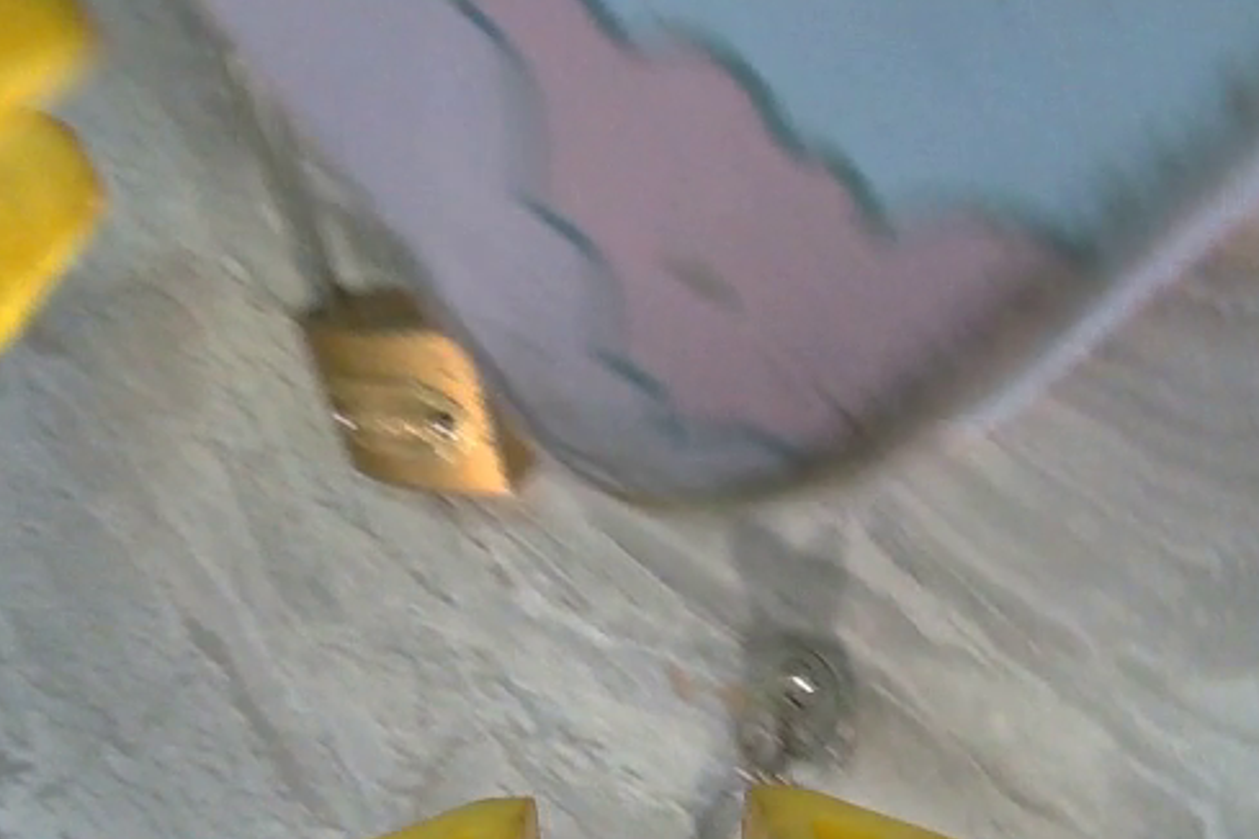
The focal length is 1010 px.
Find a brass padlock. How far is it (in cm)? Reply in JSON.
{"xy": [418, 420], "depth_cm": 13.9}
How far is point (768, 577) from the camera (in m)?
0.129
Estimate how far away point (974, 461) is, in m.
0.117
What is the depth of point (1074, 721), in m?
0.113
